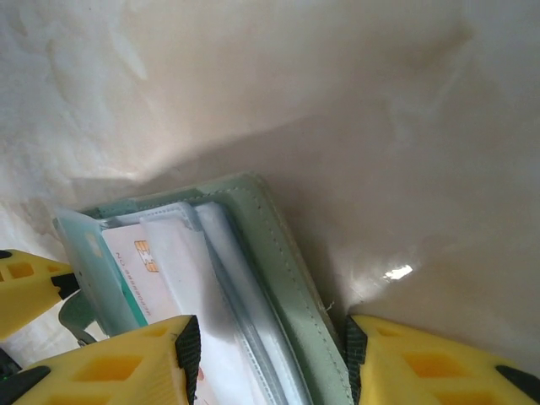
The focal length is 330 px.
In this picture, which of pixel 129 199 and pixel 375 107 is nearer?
pixel 375 107

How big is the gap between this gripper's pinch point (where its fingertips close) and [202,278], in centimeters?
2.5

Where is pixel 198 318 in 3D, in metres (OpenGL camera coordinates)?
(-0.023, -0.036, -0.107)

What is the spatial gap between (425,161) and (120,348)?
75mm

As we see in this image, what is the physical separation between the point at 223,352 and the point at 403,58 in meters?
0.098

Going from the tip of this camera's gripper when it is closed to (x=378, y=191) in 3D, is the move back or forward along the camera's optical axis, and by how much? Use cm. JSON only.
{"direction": "back", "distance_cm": 1.9}

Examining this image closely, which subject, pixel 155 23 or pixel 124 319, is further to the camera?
pixel 124 319

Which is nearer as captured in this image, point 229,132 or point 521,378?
point 521,378

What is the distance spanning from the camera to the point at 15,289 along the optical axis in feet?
0.533

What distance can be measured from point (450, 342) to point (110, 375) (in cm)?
7.4

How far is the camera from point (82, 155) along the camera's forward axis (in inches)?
5.53

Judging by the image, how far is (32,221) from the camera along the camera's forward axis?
8.06 inches

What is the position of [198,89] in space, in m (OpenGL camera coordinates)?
(-0.020, 0.032, -0.092)

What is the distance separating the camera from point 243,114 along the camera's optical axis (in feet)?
0.284

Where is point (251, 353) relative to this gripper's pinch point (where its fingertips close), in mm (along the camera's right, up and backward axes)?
(-6, -9, -6)

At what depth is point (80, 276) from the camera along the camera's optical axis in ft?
0.536

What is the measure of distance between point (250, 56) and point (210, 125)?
0.023 meters

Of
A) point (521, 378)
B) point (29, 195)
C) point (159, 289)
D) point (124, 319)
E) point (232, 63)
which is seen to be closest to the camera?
point (521, 378)

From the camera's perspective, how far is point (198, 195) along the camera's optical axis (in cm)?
9.6

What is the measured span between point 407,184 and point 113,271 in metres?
0.116

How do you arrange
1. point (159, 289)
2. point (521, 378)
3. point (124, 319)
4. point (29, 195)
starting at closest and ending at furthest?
point (521, 378) < point (159, 289) < point (124, 319) < point (29, 195)

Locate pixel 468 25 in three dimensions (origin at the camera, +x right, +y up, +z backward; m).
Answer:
(0.033, 0.030, -0.054)

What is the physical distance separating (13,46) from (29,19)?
0.076 ft

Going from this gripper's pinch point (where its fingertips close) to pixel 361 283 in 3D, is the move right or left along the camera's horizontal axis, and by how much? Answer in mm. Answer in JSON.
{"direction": "right", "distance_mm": 23}

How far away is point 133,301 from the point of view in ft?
0.433

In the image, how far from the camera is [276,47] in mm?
75

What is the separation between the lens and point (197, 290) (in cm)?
10.2
